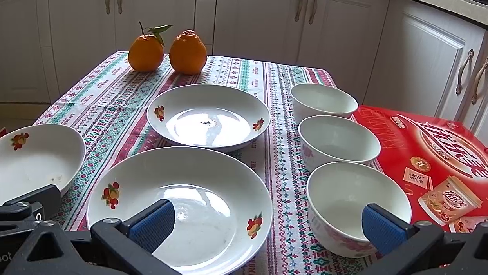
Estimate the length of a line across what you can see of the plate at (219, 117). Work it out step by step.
True size ≈ 18.0 cm
Edge pixels: (149, 106), (268, 126)
Size in pixels = √((268 − 149)² + (126 − 106)²) = 121 px
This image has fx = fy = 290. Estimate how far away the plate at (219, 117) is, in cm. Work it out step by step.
Distance from the camera = focal length × true size / size in pixels = 290 × 18.0 / 121 = 43.1 cm
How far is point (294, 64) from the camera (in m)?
1.30
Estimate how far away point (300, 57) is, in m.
1.28
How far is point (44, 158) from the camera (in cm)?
30.9
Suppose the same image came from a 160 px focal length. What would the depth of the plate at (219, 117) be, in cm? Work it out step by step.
Distance from the camera = focal length × true size / size in pixels = 160 × 18.0 / 121 = 23.8 cm
